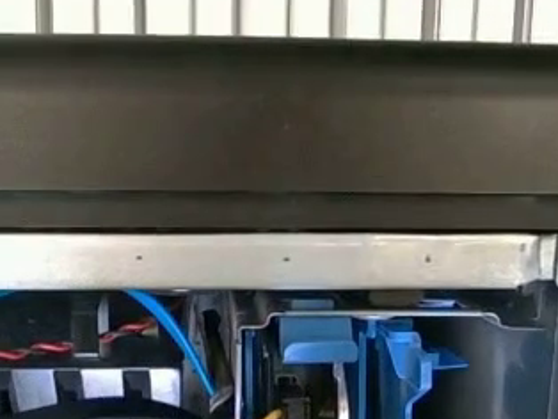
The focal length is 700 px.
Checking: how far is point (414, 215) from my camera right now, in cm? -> 13.8
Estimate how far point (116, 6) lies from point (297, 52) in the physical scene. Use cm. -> 18.3
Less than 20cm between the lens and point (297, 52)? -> Yes
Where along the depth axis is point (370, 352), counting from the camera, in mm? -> 195
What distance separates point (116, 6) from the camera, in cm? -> 29.7
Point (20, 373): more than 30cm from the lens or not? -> No
